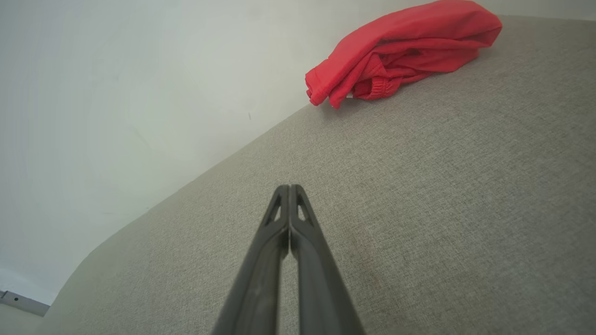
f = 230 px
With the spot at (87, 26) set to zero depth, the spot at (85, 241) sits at 28.4 cm.
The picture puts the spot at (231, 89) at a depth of 52.7 cm.
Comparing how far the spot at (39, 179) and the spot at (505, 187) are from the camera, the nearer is the spot at (505, 187).
